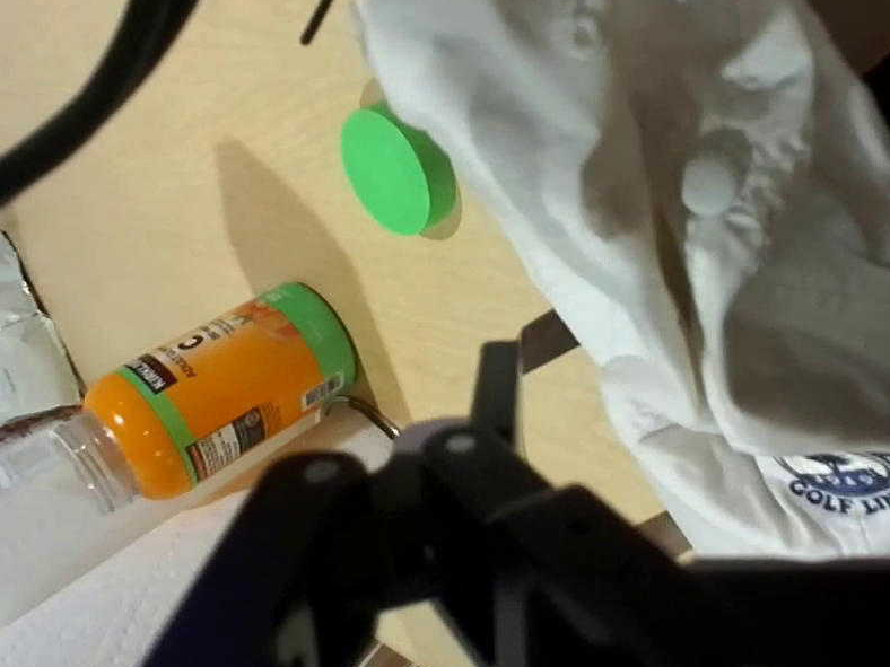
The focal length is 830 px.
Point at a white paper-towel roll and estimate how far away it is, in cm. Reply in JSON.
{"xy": [59, 661], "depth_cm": 45.4}
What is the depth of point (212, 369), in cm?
51.9
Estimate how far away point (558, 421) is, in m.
0.461
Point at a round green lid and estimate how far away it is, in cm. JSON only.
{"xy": [395, 163], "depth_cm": 41.2}
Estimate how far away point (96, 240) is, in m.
0.875
